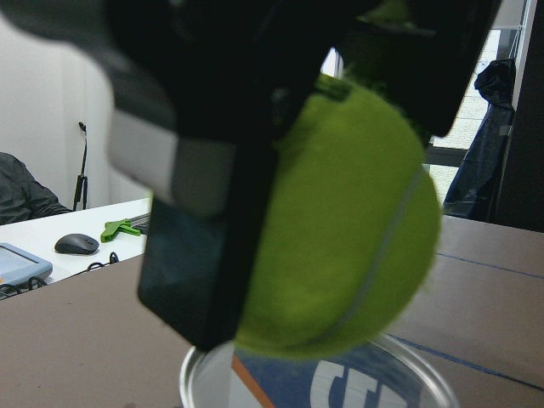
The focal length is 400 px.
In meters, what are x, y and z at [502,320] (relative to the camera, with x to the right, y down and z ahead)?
(0.345, 0.170, 0.590)

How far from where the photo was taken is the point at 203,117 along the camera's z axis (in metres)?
0.08

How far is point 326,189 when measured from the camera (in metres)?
0.10

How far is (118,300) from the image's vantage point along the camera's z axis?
1.900ft

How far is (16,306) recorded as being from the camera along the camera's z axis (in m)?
0.54

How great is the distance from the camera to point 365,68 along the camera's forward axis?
0.399 feet

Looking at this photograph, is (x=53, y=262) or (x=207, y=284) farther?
(x=53, y=262)

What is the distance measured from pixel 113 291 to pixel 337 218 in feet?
1.90

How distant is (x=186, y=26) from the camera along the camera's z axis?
69mm

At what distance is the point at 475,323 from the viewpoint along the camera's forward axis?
22.70 inches

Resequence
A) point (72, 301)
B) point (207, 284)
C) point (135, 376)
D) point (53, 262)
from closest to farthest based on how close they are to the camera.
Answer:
point (207, 284), point (135, 376), point (72, 301), point (53, 262)

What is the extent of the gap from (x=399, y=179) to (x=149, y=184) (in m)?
0.07

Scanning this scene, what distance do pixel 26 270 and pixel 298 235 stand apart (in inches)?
35.37

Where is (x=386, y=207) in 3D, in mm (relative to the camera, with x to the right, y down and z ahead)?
(32, 0, 110)

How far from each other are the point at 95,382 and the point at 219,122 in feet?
1.38

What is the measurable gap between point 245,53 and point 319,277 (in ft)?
0.20

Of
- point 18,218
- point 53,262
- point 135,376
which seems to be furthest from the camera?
point 18,218

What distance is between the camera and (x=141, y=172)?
8.5cm

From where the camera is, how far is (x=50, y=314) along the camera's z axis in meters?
0.53

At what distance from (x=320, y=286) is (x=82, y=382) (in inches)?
15.74

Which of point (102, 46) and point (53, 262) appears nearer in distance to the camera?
point (102, 46)

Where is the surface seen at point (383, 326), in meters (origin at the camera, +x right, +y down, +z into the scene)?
(0.037, 0.040, 0.131)

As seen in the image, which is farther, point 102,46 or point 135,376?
point 135,376
